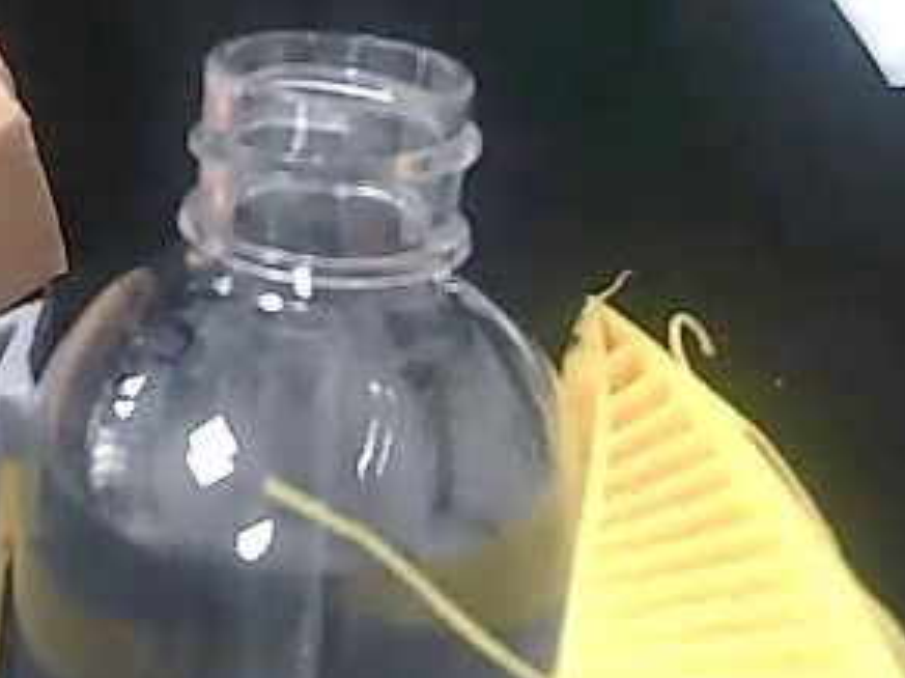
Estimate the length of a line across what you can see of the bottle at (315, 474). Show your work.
Real size ≈ 4.1 cm
Endpoints: (35, 474), (558, 474)
Apparent size = 558 − 35 = 523 px
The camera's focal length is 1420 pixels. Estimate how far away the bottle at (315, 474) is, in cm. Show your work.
Depth = focal length × real size ÷ apparent size = 1420 × 4.1 ÷ 523 = 11.1 cm
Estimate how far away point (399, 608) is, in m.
0.103
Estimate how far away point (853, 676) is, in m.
0.087
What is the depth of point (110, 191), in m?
0.221
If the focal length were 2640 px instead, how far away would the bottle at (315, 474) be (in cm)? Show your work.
Depth = focal length × real size ÷ apparent size = 2640 × 4.1 ÷ 523 = 20.7 cm
